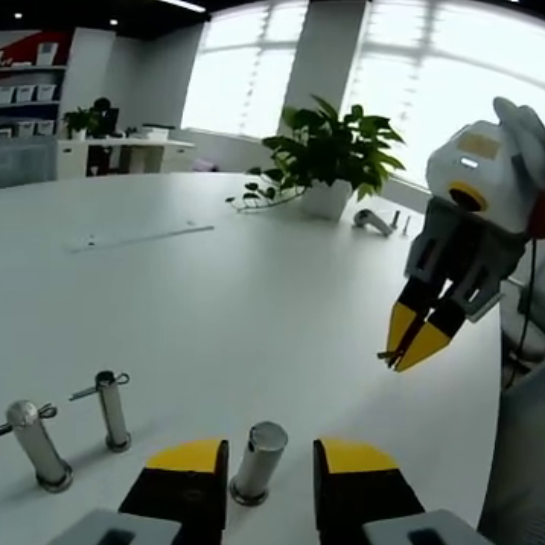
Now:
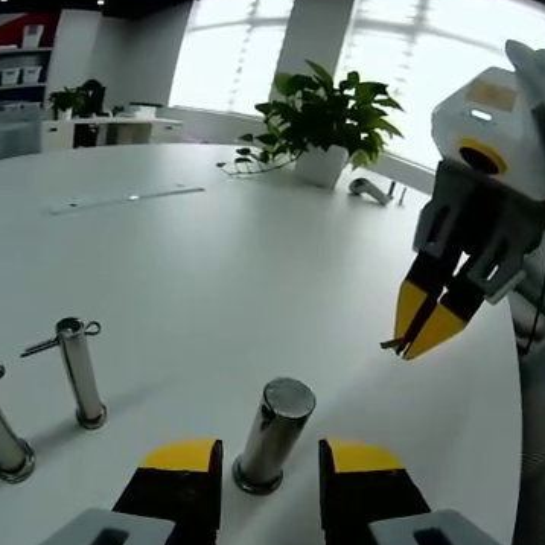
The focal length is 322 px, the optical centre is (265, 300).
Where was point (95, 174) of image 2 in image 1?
[110, 208]
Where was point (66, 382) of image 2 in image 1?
[100, 417]
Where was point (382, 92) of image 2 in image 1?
[385, 125]
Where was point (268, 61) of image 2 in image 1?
[278, 85]
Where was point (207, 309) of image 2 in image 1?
[213, 352]
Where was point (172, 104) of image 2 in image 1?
[184, 126]
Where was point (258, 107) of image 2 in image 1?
[265, 140]
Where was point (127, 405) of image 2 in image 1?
[149, 432]
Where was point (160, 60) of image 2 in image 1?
[173, 81]
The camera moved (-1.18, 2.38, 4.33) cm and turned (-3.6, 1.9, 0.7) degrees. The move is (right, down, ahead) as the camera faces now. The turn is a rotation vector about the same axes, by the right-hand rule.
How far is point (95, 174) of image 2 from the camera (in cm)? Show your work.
Same point in image 1: (110, 208)
Lens distortion: too large to triangulate
Estimated depth ≈ 56.0 cm
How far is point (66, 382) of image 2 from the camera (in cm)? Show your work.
Same point in image 1: (100, 417)
Lens distortion: too large to triangulate
Estimated depth ≈ 16.2 cm
